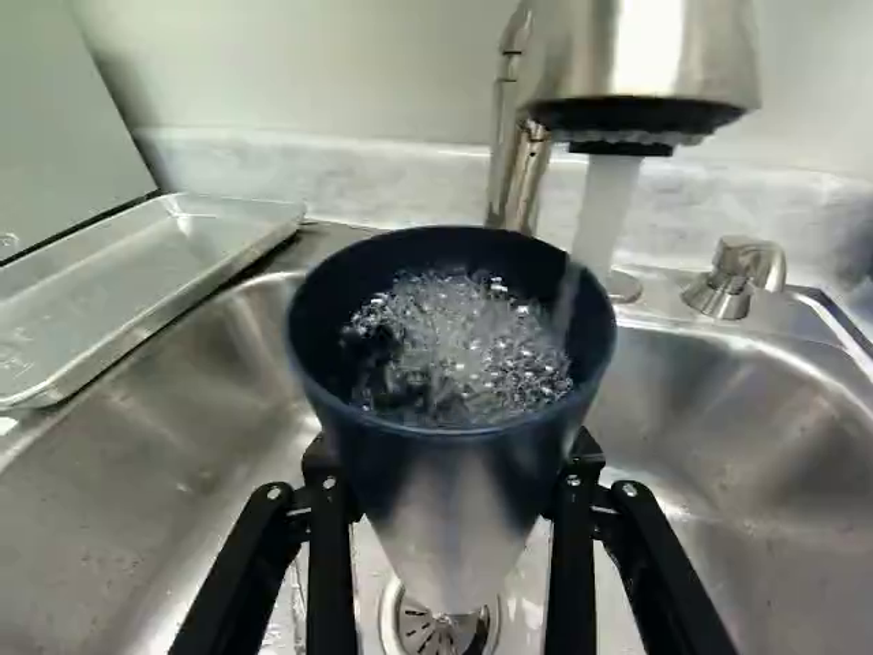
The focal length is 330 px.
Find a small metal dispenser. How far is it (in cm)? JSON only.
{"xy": [737, 277], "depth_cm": 26.3}
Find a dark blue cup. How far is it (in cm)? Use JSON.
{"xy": [450, 471], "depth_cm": 7.0}
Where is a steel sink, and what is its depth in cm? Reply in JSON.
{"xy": [124, 506], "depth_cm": 25.9}
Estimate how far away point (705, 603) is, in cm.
8.3
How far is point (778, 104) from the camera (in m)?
0.276
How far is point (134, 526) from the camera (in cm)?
26.6
